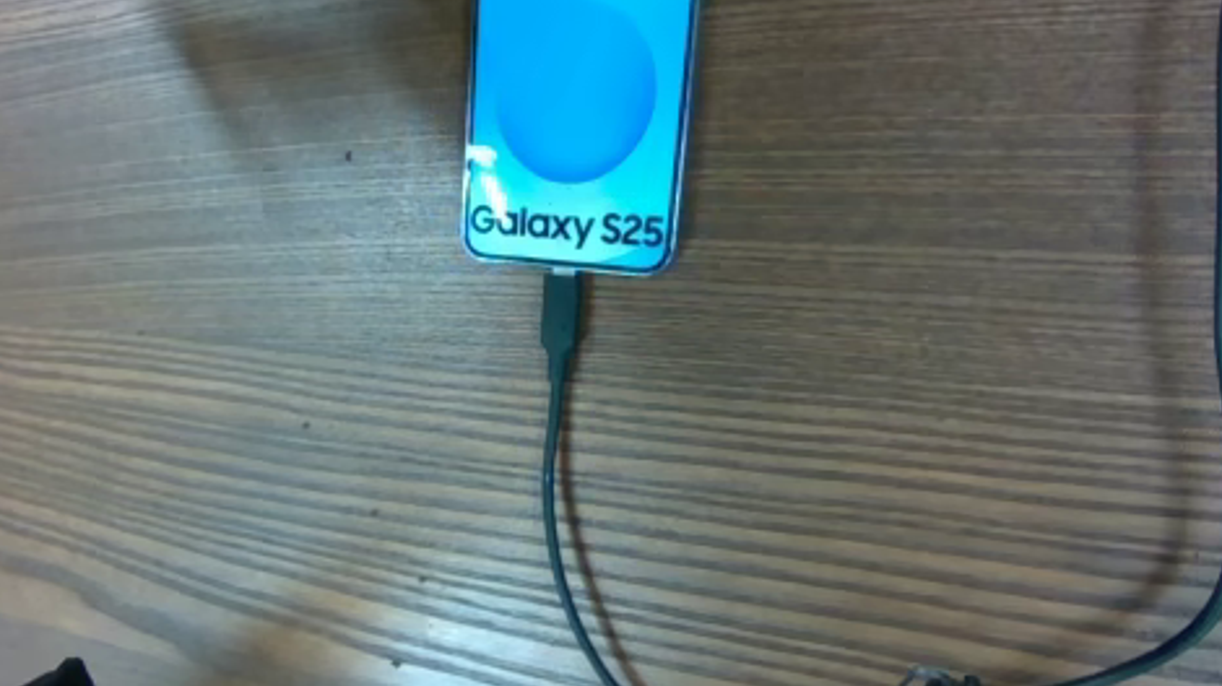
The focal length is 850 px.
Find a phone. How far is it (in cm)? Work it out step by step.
Location: (583, 32)
Endpoints: (471, 94), (687, 110)
Apparent span = √((687 − 471)² + (110 − 94)²) = 217 px
Real span ≈ 6.7 cm
Depth = focal length × real span / apparent span = 850 × 6.7 / 217 = 26.2 cm
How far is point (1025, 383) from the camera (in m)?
0.223
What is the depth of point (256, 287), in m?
0.320
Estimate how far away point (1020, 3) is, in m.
0.207
